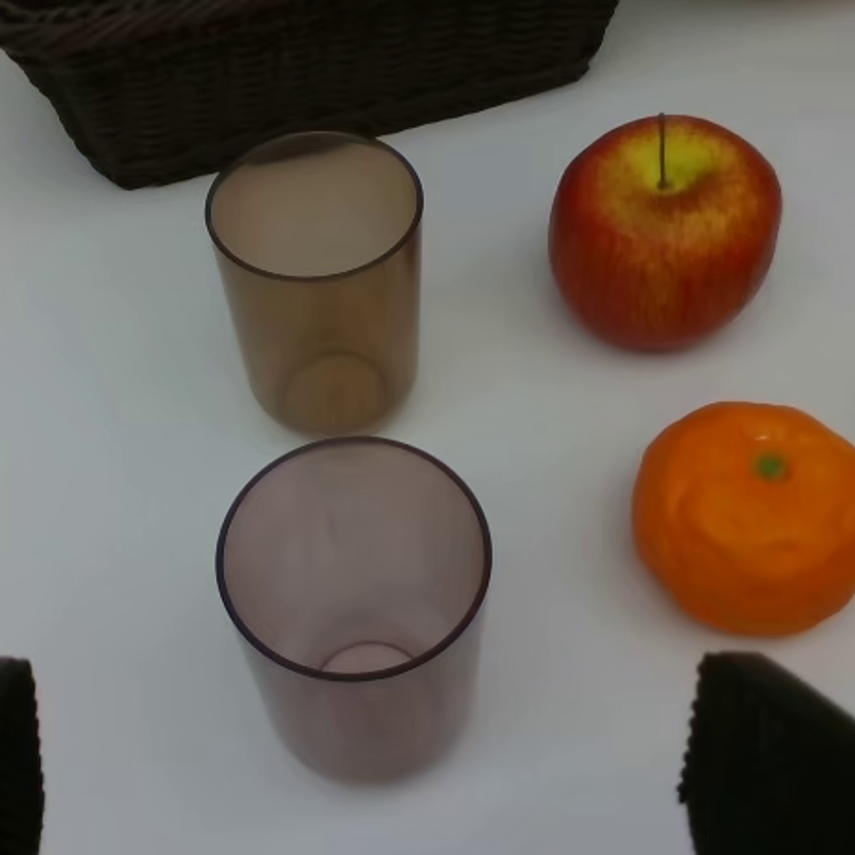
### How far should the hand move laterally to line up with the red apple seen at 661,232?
116 mm right

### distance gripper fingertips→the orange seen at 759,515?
about 262 mm

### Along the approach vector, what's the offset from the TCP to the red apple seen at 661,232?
about 295 mm

